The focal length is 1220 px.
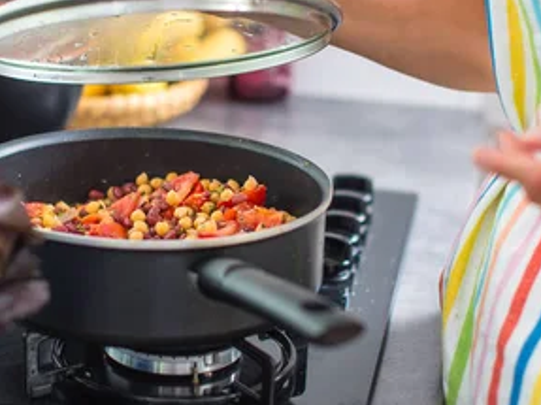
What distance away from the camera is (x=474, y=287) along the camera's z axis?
3.35 feet

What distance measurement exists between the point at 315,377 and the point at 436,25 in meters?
0.36

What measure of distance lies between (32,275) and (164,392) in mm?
217

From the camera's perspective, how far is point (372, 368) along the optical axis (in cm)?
99

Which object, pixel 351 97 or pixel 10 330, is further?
pixel 351 97

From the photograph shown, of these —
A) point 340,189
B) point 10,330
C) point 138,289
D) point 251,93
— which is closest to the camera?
point 138,289

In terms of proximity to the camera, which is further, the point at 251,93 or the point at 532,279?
the point at 251,93

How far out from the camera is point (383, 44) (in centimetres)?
115

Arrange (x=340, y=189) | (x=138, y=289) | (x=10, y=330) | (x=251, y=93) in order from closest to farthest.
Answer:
(x=138, y=289) → (x=10, y=330) → (x=340, y=189) → (x=251, y=93)

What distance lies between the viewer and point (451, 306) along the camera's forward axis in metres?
1.04

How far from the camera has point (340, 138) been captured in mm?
1680

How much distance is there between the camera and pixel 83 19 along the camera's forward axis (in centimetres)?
85

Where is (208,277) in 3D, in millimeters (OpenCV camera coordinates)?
(-40, 48, 782)

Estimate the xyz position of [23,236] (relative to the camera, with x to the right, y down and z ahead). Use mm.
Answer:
(-148, 20, 728)

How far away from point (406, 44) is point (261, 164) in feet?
0.62

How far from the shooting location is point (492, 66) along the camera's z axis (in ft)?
3.49

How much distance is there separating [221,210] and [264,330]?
0.59ft

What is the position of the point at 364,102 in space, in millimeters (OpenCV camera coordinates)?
(142, -151, 1852)

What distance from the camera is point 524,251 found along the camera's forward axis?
3.03 ft

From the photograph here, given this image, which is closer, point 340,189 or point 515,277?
point 515,277

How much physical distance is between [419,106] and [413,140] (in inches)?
6.4

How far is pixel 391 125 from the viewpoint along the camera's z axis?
1.76 m

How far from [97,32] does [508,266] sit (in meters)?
0.35
